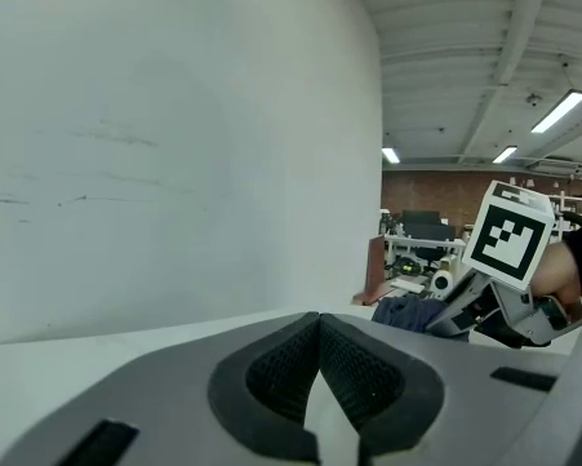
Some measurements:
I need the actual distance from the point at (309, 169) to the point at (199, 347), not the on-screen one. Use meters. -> About 0.571 meters.
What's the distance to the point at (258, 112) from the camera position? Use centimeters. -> Approximately 40.0 centimeters.
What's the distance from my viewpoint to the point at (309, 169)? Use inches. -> The point at (309, 169) sits about 22.9 inches away.
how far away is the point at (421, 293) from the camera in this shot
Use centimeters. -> 106.5 centimeters or so.
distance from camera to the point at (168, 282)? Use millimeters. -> 301 millimeters or so.
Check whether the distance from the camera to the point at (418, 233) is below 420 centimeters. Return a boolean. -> true
